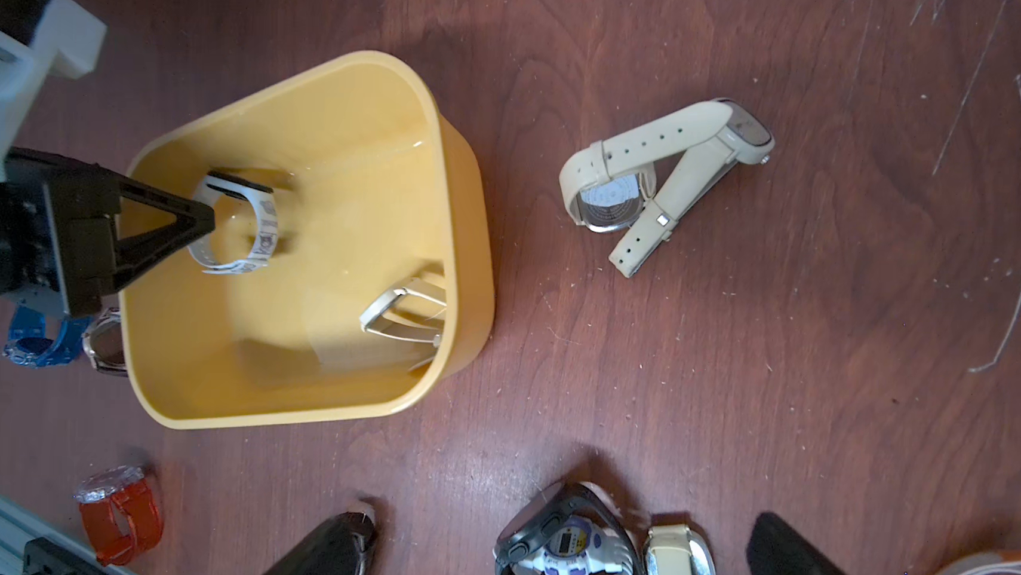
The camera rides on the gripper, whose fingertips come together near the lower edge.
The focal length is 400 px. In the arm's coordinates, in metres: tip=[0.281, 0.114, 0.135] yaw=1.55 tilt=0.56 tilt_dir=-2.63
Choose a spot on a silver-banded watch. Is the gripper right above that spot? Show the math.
Silver-banded watch: at (404, 318)
Where the gripper would land: (630, 417)
Error right in the picture ≈ -0.142 m
Error up in the picture ≈ 0.048 m
Picture right, in the arm's axes = (cos(yaw), sin(yaw)) = (cos(1.55), sin(1.55)) = (0.021, 1.000)
Picture up, in the arm's axes = (-sin(yaw), cos(yaw)) = (-1.000, 0.021)
Move = error right × picture right + error up × picture up = -0.142 × (0.021, 1.000) + 0.048 × (-1.000, 0.021) = (-0.051, -0.141) m
New position = tip + move = (0.281, 0.114) + (-0.051, -0.141) = (0.230, -0.027) m
Distance to move = √((-0.051)² + (-0.141)²) = 0.150 m
Lined up (within 0.02 m)? 0.150 ≥ 0.02, so no
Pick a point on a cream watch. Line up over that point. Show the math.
Cream watch: at (699, 174)
Where the gripper would land: (630, 417)
Error right in the picture ≈ 0.034 m
Error up in the picture ≈ 0.111 m
Picture right, in the arm's axes = (cos(yaw), sin(yaw)) = (cos(1.55), sin(1.55)) = (0.021, 1.000)
Picture up, in the arm's axes = (-sin(yaw), cos(yaw)) = (-1.000, 0.021)
Move = error right × picture right + error up × picture up = 0.034 × (0.021, 1.000) + 0.111 × (-1.000, 0.021) = (-0.110, 0.036) m
New position = tip + move = (0.281, 0.114) + (-0.110, 0.036) = (0.171, 0.150) m
Distance to move = √((-0.110)² + 0.036²) = 0.116 m
Already lined up (within 0.02 m)? 0.116 ≥ 0.02, so no
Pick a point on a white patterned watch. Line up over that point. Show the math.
White patterned watch: at (249, 226)
Where the gripper would land: (630, 417)
Error right in the picture ≈ -0.269 m
Error up in the picture ≈ 0.108 m
Picture right, in the arm's axes = (cos(yaw), sin(yaw)) = (cos(1.55), sin(1.55)) = (0.021, 1.000)
Picture up, in the arm's axes = (-sin(yaw), cos(yaw)) = (-1.000, 0.021)
Move = error right × picture right + error up × picture up = -0.269 × (0.021, 1.000) + 0.108 × (-1.000, 0.021) = (-0.114, -0.267) m
New position = tip + move = (0.281, 0.114) + (-0.114, -0.267) = (0.167, -0.153) m
Distance to move = √((-0.114)² + (-0.267)²) = 0.290 m
Already lined up (within 0.02 m)? 0.290 ≥ 0.02, so no
